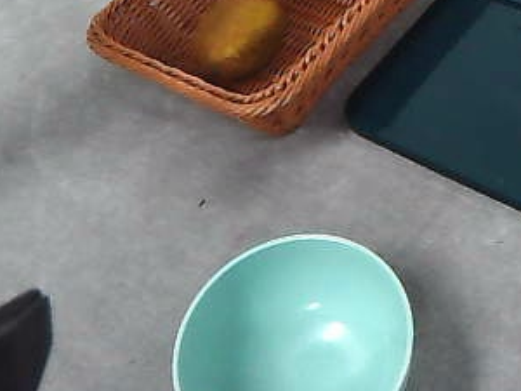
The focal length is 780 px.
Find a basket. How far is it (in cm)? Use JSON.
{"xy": [143, 30], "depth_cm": 59.4}
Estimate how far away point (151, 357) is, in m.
0.46
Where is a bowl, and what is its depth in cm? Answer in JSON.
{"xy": [294, 339], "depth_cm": 42.7}
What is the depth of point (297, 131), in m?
0.54
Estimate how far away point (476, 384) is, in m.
0.40
